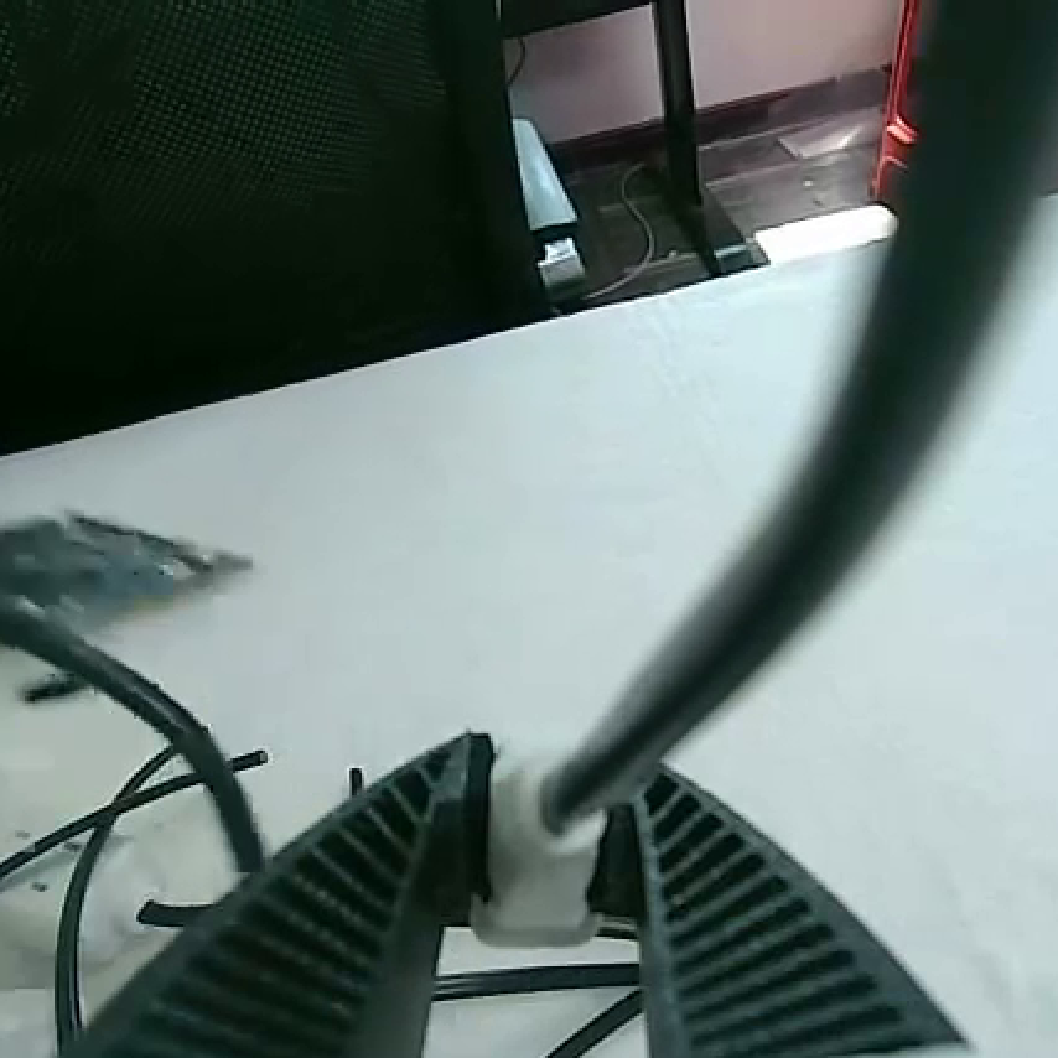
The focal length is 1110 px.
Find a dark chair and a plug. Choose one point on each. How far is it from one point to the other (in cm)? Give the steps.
Dark chair: pixel (149, 177), depth ≈ 57.0 cm
Plug: pixel (521, 856), depth ≈ 12.4 cm
Gap across the image ≈ 32.5 cm
Depth gap = 57.0 - 12.4 = 44.6 cm
Straight-line distance = sqrt(gap across the image^2 + depth gap^2) = sqrt(32.5^2 + 44.6^2) = 55.2 cm
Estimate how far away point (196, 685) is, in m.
0.356
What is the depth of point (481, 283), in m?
0.703
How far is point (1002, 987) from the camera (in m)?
0.248
